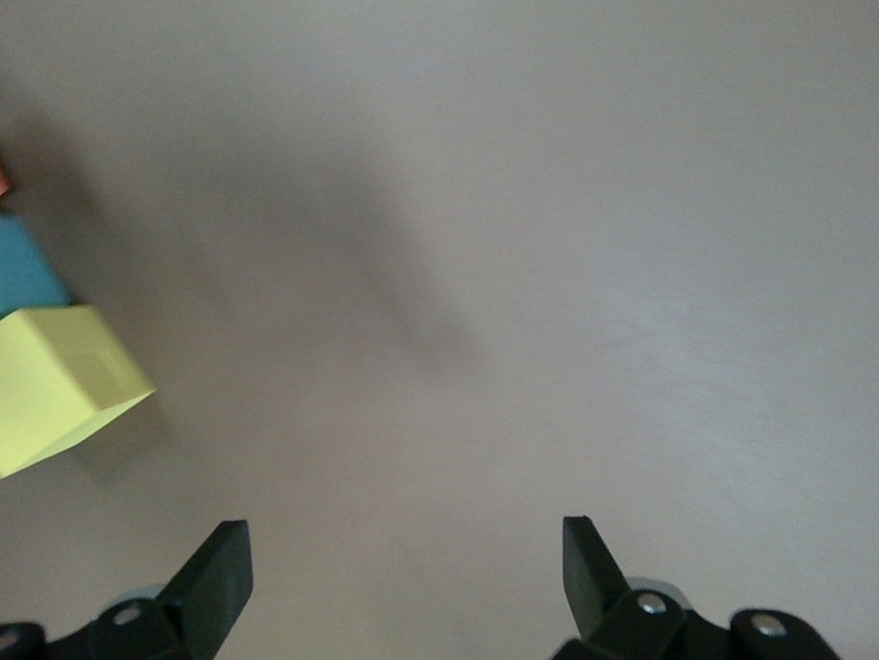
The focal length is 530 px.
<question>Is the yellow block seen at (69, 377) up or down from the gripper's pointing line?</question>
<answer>Up.</answer>
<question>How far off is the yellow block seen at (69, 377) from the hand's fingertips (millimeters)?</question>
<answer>208 mm.</answer>
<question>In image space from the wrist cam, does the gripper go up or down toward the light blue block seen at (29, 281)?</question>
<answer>Up.</answer>
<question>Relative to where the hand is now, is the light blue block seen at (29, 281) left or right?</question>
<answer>Left.</answer>
